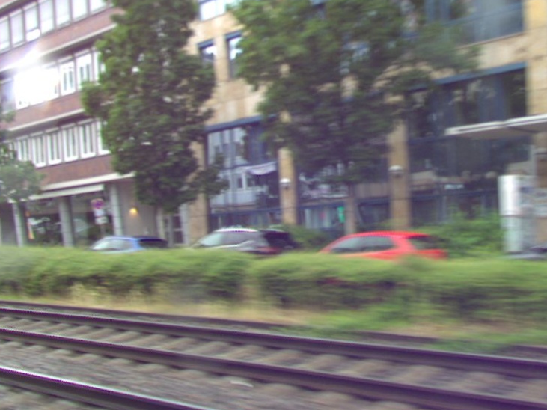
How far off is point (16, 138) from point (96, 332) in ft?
104

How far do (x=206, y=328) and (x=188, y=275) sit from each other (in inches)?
108

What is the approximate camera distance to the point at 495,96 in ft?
70.8

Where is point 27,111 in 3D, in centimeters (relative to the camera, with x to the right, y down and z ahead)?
(-1286, -472, 4017)

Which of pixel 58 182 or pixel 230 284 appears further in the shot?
pixel 58 182

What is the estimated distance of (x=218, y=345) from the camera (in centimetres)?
967

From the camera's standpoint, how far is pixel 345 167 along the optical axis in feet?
67.7

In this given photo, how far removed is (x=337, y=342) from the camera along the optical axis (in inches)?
338

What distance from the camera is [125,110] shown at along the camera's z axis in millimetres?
25493

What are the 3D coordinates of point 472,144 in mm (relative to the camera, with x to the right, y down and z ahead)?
(5961, -1730, 22045)

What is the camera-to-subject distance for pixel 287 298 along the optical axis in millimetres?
11653

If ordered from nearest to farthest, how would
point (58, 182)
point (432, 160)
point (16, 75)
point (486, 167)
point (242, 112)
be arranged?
point (486, 167), point (432, 160), point (242, 112), point (58, 182), point (16, 75)

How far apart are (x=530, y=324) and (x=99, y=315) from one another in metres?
7.80

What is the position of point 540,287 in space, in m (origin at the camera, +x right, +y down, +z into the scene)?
(3.10, 0.93, 8.45)

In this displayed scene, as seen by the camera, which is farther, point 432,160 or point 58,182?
point 58,182

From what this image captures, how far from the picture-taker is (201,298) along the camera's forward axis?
42.8ft

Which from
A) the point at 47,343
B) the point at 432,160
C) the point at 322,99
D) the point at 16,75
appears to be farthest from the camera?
the point at 16,75

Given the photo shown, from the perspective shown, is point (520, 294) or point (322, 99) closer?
point (520, 294)

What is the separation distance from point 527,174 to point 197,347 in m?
10.7

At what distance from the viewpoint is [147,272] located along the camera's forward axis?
13470 mm

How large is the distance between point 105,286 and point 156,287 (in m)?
1.90

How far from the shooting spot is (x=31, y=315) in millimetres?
13567

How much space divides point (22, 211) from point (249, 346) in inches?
1334
